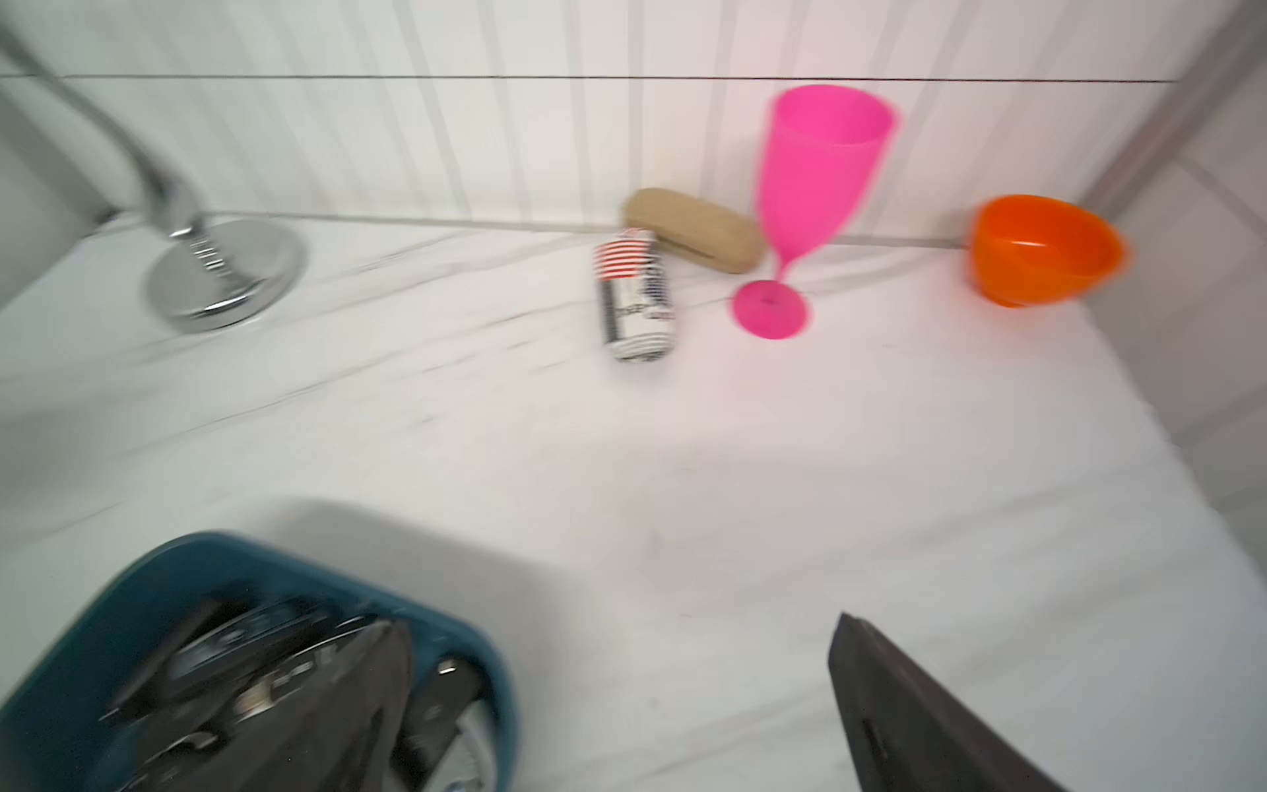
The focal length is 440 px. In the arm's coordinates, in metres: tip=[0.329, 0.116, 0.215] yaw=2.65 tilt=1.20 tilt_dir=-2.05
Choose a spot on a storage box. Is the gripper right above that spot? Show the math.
Storage box: at (116, 624)
Going straight down, the gripper lands at: (630, 755)
Gap right in the picture ~ -0.283 m
Gap up in the picture ~ 0.048 m
Picture right, in the arm's axes = (cos(yaw), sin(yaw)) = (cos(2.65), sin(2.65)) = (-0.882, 0.472)
Picture up, in the arm's axes = (-sin(yaw), cos(yaw)) = (-0.472, -0.882)
Move = gap right * picture right + gap up * picture up = -0.283 * (-0.882, 0.472) + 0.048 * (-0.472, -0.882) = (0.227, -0.176) m
New position = tip + move = (0.329, 0.116) + (0.227, -0.176) = (0.556, -0.060) m
Length of the move = sqrt(0.227**2 + (-0.176)**2) = 0.287 m
Lined up (within 0.02 m)? 0.287 >= 0.02, so no
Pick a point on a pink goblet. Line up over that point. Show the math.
Pink goblet: at (815, 172)
Going straight down, the gripper lands at: (630, 755)
Gap right in the picture ~ 0.130 m
Gap up in the picture ~ 0.283 m
Picture right, in the arm's axes = (cos(yaw), sin(yaw)) = (cos(2.65), sin(2.65)) = (-0.882, 0.472)
Picture up, in the arm's axes = (-sin(yaw), cos(yaw)) = (-0.472, -0.882)
Move = gap right * picture right + gap up * picture up = 0.130 * (-0.882, 0.472) + 0.283 * (-0.472, -0.882) = (-0.248, -0.188) m
New position = tip + move = (0.329, 0.116) + (-0.248, -0.188) = (0.081, -0.072) m
Length of the move = sqrt((-0.248)**2 + (-0.188)**2) = 0.311 m
Lined up before moving (within 0.02 m)? 0.311 >= 0.02, so no
